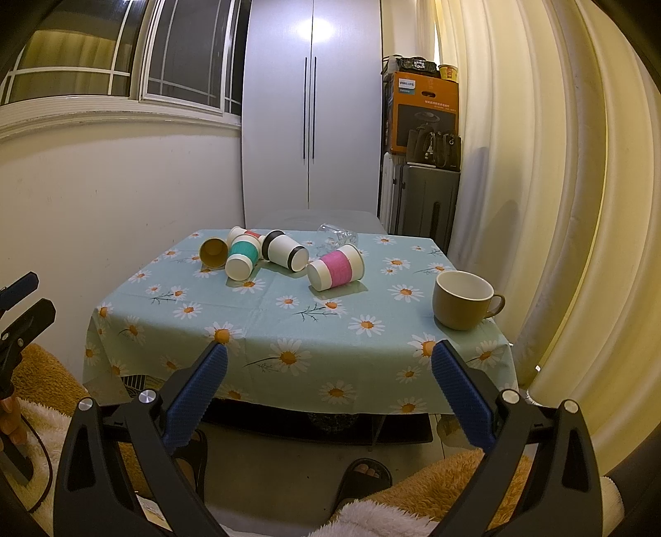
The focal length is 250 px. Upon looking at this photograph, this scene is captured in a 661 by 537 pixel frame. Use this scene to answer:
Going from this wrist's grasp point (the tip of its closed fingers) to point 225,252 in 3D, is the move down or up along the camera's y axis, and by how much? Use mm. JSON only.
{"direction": "up", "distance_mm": 88}

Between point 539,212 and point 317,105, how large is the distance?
151.2 centimetres

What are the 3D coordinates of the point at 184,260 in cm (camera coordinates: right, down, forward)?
(-37.4, -3.6, 58.8)

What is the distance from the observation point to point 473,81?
0.85 meters

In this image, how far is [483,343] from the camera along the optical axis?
0.33 m

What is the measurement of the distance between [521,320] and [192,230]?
1636 millimetres

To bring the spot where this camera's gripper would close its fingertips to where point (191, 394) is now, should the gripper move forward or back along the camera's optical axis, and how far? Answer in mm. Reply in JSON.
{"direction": "back", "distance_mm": 55}

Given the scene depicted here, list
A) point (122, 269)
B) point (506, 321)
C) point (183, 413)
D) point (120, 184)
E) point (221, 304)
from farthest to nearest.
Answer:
point (506, 321) → point (122, 269) → point (120, 184) → point (221, 304) → point (183, 413)

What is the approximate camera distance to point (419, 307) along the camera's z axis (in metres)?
0.42

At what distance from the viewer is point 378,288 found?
1.597ft

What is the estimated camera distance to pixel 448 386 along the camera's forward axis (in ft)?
0.30

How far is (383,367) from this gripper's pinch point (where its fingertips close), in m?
0.24

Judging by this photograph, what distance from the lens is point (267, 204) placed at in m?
1.84

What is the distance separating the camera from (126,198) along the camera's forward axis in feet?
2.35

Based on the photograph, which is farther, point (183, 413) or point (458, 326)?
point (458, 326)

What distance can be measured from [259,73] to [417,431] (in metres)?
2.18

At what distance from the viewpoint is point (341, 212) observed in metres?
1.17

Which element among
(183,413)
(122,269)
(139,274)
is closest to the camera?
(183,413)

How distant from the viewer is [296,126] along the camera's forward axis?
5.110 feet

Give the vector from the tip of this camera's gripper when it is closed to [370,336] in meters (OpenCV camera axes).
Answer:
(0.062, 0.054, 0.228)

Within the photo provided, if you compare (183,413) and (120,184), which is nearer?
(183,413)

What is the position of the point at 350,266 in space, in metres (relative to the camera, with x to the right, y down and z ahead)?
(0.043, -0.015, 0.465)

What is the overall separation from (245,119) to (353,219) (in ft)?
4.09

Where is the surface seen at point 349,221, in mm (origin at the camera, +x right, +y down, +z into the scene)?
(93, -220, 1037)

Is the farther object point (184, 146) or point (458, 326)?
point (184, 146)

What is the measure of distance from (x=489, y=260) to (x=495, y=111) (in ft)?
2.27

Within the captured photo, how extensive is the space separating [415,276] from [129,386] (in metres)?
0.72
